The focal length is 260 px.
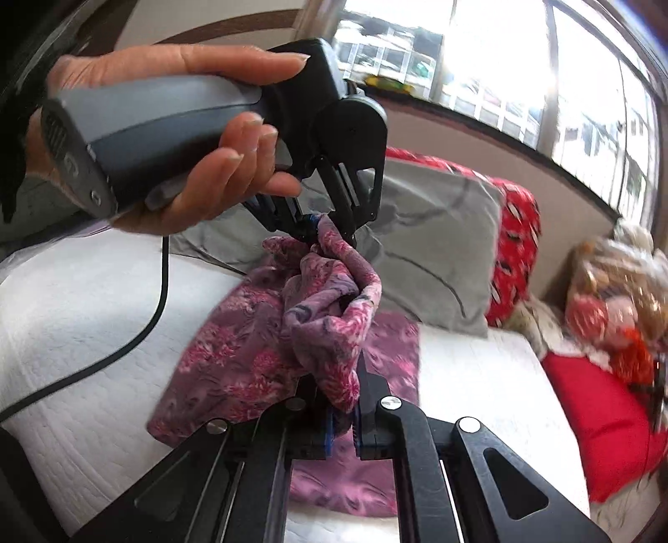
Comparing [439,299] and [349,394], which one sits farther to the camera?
[439,299]

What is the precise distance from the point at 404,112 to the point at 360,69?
31.5 cm

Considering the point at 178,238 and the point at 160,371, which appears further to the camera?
the point at 178,238

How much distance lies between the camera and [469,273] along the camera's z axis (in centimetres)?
38.6

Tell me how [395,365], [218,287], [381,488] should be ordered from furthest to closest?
[218,287] → [395,365] → [381,488]

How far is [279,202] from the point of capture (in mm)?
190

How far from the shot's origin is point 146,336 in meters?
0.219

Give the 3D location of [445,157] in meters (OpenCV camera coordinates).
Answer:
(0.315, -0.366, 0.638)

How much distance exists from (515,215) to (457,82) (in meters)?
0.649

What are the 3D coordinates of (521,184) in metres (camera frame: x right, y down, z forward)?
(0.579, -0.309, 0.611)

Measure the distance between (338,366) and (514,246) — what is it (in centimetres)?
55.0

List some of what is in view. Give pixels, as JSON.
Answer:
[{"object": "red cushion", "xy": [601, 417]}, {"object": "plastic-wrapped soft toy", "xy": [613, 292]}, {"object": "black cable", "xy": [140, 337]}]

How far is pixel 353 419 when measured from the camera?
7.4 cm

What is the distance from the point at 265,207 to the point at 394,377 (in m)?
0.205

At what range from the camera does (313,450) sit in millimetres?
63

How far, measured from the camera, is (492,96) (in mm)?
651

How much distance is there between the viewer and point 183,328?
254 millimetres

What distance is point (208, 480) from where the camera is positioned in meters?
0.042
